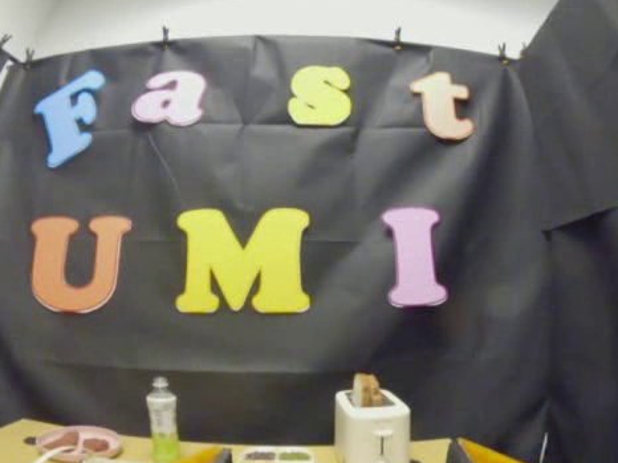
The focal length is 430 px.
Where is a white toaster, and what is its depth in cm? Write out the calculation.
Position in the image: (373, 427)
Opposite edges: (334, 434), (409, 434)
Apparent size = 409 - 334 = 75 px
Physical size ≈ 13.7 cm
Distance = focal length · physical size / apparent size = 430 · 13.7 / 75 = 78.5 cm
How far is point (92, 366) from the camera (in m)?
0.966
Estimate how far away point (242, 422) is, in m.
1.018
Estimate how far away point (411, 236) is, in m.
1.137
